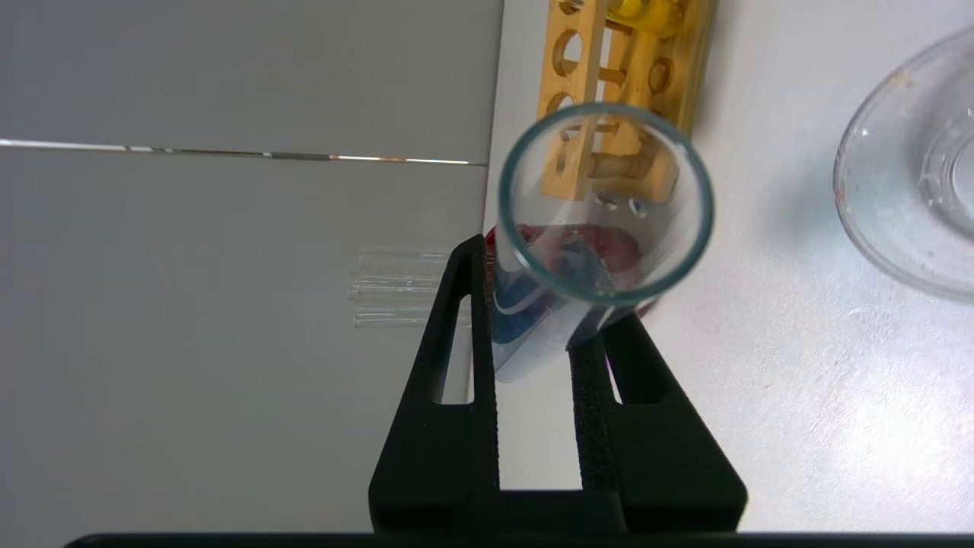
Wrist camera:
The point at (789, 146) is 0.0 centimetres above the work surface.
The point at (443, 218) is 4.7 centimetres above the work surface.
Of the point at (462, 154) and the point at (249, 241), the point at (462, 154) is lower.
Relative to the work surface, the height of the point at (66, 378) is 34.7 centimetres.
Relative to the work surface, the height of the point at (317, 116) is 16.7 centimetres.
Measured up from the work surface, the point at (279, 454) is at 20.4 centimetres.
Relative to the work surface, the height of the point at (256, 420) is 22.2 centimetres.
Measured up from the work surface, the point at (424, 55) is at 7.8 centimetres.
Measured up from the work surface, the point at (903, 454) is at 0.0 centimetres.
